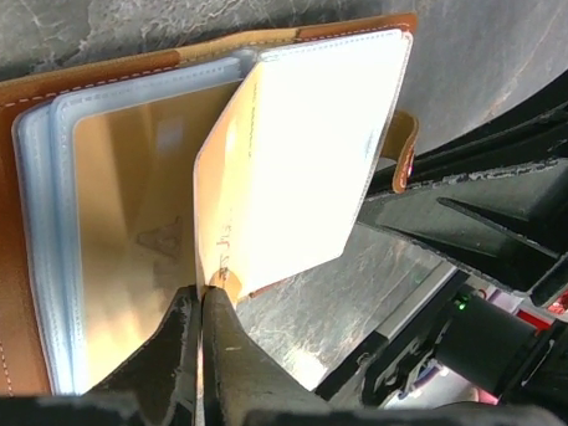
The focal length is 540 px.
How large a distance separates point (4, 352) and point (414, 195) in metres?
0.157

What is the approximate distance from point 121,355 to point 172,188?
0.059 meters

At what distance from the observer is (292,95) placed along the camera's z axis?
16.4 centimetres

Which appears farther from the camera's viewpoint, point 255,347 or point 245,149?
point 245,149

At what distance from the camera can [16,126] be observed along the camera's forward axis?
0.104 metres

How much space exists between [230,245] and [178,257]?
2.3 centimetres

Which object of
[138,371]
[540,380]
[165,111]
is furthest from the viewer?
[540,380]

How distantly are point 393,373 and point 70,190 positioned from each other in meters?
0.338

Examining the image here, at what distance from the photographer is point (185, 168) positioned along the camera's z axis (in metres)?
0.150

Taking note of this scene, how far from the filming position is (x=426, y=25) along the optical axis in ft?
0.749

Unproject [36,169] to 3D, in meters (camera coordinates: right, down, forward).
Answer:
(-0.054, -0.010, 0.112)

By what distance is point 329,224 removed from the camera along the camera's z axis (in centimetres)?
21.3

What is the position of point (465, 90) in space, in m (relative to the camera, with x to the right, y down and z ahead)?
(0.090, -0.062, 0.290)

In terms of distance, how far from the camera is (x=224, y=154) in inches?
6.23

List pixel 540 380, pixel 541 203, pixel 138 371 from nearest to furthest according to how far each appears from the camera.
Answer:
pixel 138 371 < pixel 541 203 < pixel 540 380

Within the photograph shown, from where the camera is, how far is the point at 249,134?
16.2cm

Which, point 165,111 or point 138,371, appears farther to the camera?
point 165,111

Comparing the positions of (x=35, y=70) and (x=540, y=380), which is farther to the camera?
(x=540, y=380)

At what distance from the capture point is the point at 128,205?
13.9 cm

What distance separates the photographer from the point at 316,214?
204 mm

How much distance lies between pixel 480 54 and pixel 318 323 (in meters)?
0.157

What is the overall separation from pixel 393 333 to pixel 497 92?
0.175 m

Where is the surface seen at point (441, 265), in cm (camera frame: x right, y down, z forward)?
(11.5, 3.9, 41.7)
